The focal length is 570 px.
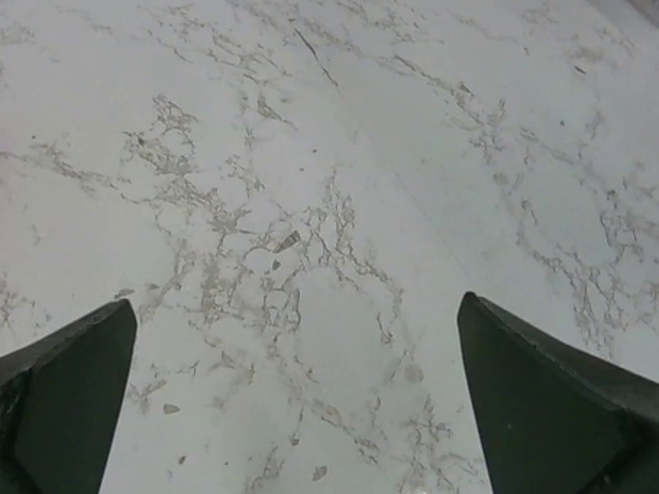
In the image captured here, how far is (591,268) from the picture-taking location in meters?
0.46

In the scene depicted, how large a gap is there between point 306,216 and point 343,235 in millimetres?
34

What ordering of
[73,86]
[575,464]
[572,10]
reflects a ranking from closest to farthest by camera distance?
[575,464], [73,86], [572,10]

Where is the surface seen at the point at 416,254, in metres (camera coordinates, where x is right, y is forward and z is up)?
(0.067, 0.445, -0.006)

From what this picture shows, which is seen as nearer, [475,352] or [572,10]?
[475,352]

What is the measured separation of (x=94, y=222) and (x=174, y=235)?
0.205 ft

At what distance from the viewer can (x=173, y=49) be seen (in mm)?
525

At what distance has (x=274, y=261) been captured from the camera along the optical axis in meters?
0.43

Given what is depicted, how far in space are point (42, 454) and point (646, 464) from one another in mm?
92

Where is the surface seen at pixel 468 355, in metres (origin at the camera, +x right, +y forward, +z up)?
(0.035, 0.145, -0.027)

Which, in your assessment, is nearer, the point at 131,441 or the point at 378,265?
the point at 131,441

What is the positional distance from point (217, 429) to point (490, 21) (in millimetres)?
483

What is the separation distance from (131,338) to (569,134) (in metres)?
0.48

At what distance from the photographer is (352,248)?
0.44 m

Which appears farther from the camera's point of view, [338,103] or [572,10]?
[572,10]

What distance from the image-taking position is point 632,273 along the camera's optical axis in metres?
0.46

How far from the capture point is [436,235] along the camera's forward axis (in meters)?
0.46

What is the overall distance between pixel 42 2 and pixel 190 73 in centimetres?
17.7

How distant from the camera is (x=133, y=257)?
41.6 centimetres

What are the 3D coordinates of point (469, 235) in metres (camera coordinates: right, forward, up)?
(0.112, 0.459, 0.009)

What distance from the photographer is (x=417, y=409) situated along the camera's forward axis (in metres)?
0.39

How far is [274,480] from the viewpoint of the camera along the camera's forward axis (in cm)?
35.3

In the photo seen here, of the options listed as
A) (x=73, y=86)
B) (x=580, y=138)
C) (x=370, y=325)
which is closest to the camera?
(x=370, y=325)
